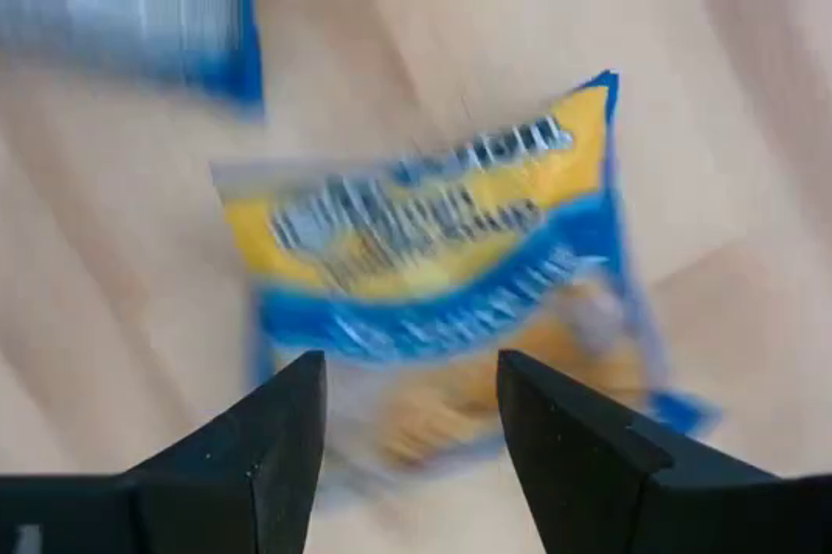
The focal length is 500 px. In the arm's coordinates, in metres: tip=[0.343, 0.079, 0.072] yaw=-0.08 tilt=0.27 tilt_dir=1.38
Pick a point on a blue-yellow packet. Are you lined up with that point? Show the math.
Blue-yellow packet: pixel (419, 280)
Spot straight below the gripper: (401, 333)
Error right in the image ≈ 0.005 m
Error up in the image ≈ 0.015 m
Image right, in the arm's axes = (cos(yaw), sin(yaw)) = (cos(-0.08), sin(-0.08)) = (0.997, -0.080)
Image up, in the arm's axes = (-sin(yaw), cos(yaw)) = (0.080, 0.997)
Move = error right * image right + error up * image up = 0.005 * (0.997, -0.080) + 0.015 * (0.080, 0.997) = (0.006, 0.015) m
Goal = tip + move = (0.343, 0.079) + (0.006, 0.015) = (0.349, 0.094) m
Distance to move = sqrt(0.006^2 + 0.015^2) = 0.016 m
Lined up (within 0.02 m)? 0.016 < 0.02, so yes
